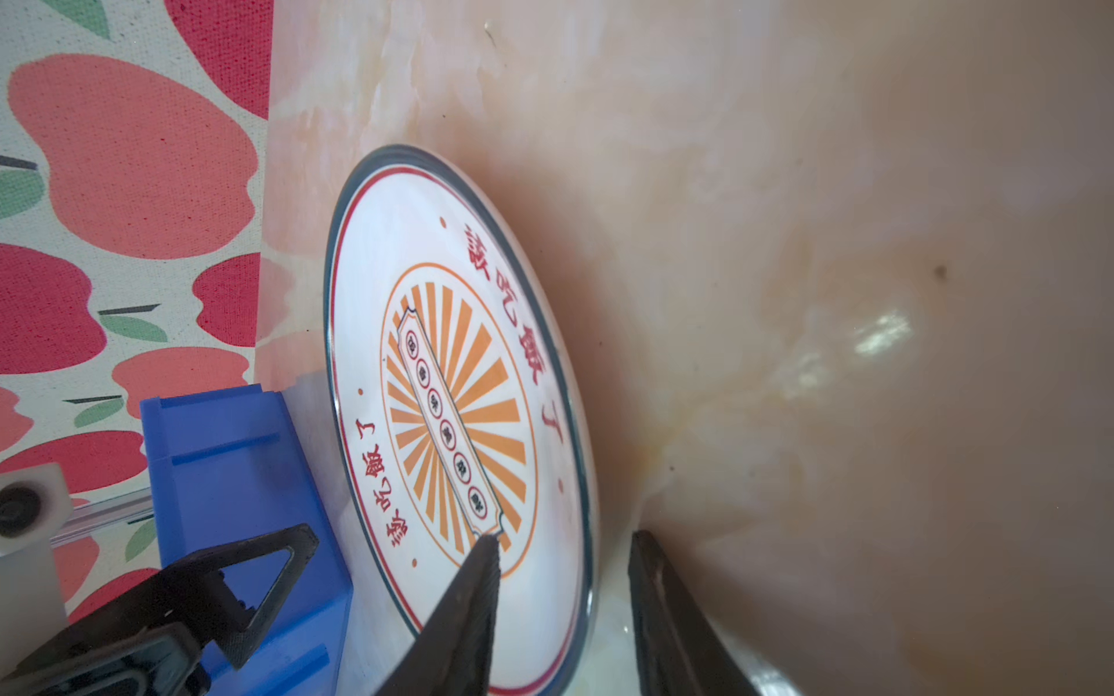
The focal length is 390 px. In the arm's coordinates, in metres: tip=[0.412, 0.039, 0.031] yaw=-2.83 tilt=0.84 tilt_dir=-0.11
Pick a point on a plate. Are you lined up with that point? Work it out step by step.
Plate: at (422, 271)
Spot straight below the gripper: (570, 546)
Error right in the picture ≈ -0.080 m
Error up in the picture ≈ 0.062 m
Picture right, in the arm's axes = (cos(yaw), sin(yaw)) = (cos(-2.83), sin(-2.83)) = (-0.952, -0.307)
Picture up, in the arm's axes = (-sin(yaw), cos(yaw)) = (0.307, -0.952)
Move = error right × picture right + error up × picture up = -0.080 × (-0.952, -0.307) + 0.062 × (0.307, -0.952) = (0.095, -0.034) m
Target = tip + move = (0.412, 0.039) + (0.095, -0.034) = (0.507, 0.005) m
Length of the move = √(0.095² + (-0.034)²) = 0.101 m
Lined up (within 0.02 m)? 0.101 ≥ 0.02, so no
